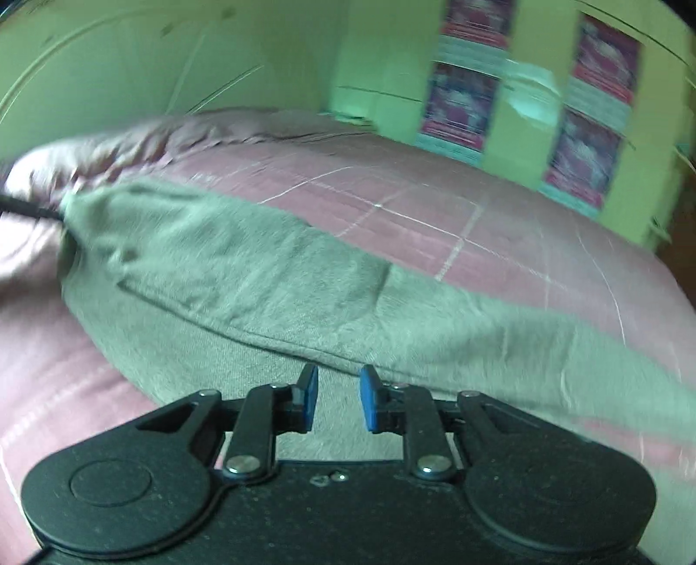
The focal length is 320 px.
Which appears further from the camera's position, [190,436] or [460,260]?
[460,260]

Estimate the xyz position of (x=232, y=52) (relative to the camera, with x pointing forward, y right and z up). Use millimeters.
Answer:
(1017, -460, 1020)

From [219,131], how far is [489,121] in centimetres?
141.0

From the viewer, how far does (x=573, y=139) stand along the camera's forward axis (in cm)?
124.7

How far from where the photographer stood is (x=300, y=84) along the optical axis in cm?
148.2

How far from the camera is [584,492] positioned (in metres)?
0.039

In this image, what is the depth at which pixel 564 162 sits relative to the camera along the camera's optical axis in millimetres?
1337

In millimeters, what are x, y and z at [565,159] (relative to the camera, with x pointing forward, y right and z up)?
(1328, 1190, 736)

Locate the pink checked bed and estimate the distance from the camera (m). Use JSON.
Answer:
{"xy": [413, 217], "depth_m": 0.543}

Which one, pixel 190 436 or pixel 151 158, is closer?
pixel 190 436

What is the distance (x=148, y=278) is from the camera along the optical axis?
0.264m

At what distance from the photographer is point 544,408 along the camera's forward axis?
0.221m

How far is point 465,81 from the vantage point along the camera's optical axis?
4.606 ft

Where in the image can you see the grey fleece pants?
[269,282]

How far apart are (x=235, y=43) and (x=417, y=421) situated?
151.0cm

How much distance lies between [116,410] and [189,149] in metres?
0.743

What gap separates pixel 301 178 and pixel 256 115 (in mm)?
635

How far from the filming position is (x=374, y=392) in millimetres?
104

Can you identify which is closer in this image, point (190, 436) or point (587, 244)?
point (190, 436)
